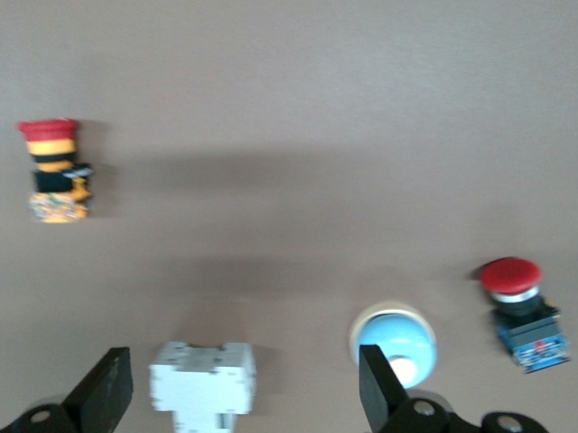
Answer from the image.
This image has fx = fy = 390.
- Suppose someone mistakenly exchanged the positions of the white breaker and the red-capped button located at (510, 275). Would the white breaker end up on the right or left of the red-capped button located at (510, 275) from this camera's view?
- right
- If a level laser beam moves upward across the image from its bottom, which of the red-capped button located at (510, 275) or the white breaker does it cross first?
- the white breaker
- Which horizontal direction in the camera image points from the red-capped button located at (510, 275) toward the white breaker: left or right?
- left
